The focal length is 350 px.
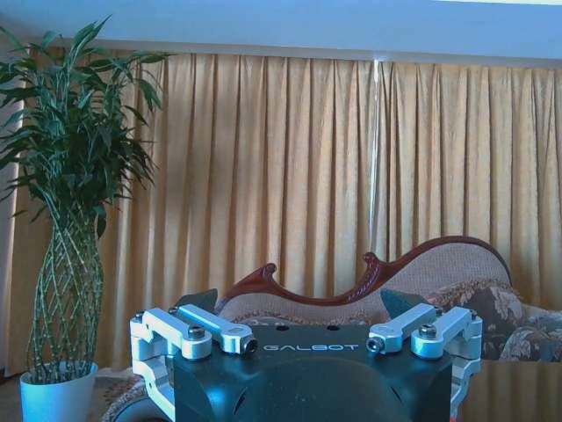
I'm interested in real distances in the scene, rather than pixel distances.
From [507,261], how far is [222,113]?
2327 millimetres

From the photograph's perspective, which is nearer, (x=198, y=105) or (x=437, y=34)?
(x=437, y=34)

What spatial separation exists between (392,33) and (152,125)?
169.8 centimetres

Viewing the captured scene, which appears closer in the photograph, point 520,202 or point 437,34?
point 437,34

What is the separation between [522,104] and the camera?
8.512 feet

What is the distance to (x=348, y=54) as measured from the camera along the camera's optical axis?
2.447 meters

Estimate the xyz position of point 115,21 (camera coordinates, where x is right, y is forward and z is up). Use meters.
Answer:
(-0.992, 2.041, 1.154)

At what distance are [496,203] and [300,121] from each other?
1568 mm

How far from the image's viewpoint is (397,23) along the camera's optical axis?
196.5 centimetres

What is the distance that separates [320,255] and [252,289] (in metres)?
0.730

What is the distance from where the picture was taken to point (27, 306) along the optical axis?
2.366 m

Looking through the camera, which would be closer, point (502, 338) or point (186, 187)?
point (502, 338)

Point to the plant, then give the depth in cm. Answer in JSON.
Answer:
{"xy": [66, 220], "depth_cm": 172.5}

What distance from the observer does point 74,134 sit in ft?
5.464

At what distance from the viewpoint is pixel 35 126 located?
1654 mm

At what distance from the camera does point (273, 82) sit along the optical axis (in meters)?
2.525

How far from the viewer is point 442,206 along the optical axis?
8.345ft

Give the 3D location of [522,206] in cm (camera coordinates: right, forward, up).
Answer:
(179.3, 255.5, 7.0)
